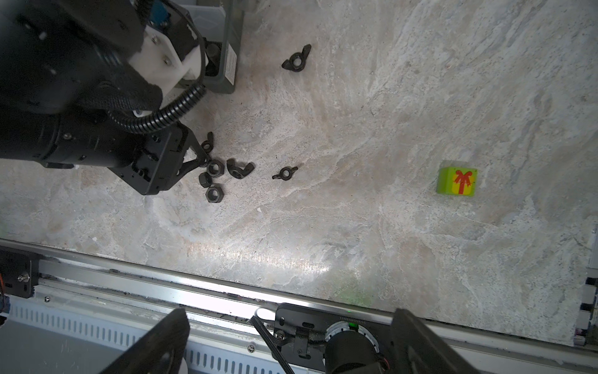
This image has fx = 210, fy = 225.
For this frame, decide whether the end effector is aligned with the white label to within 50 millimetres. Return a boolean.
=> false
Estimate how far from the lens the green cube is. A rough figure will do. Write numbers in words.
=> two hundred thirty-four millimetres
How far ahead along the tool axis is the organiser case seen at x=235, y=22 from the TCP? A rough figure will do. Write numbers in words.
=> two hundred fifty-three millimetres
Would you say the end effector should go up or down, in its camera view, to point directly at the organiser case?
=> up
Is the green cube sitting left or right of the fingertips?
=> right
How far ahead of the fingertips, along the gripper's axis, is the white label? A rough figure will do. Write numbers in words.
=> two hundred forty-two millimetres
The organiser case, left of the hand or right of it?
=> left
